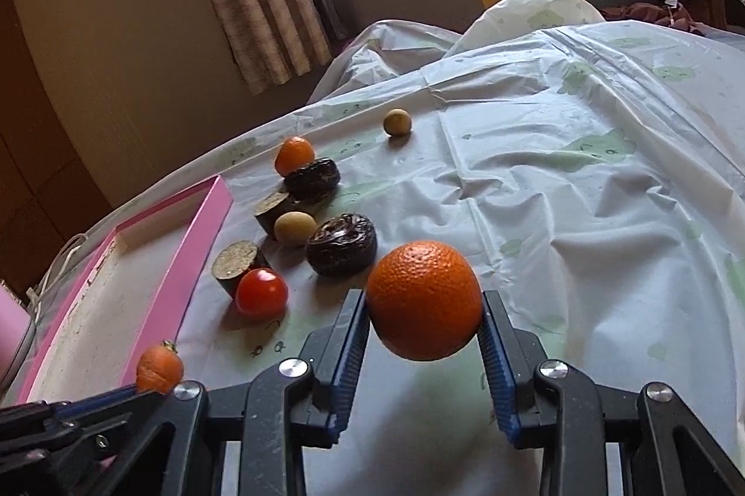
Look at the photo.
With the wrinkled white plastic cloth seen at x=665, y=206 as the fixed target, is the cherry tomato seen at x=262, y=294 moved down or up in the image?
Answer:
Up.
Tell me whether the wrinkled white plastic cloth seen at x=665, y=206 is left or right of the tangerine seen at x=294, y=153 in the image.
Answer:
Right.
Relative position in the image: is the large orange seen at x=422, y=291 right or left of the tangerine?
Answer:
Right.
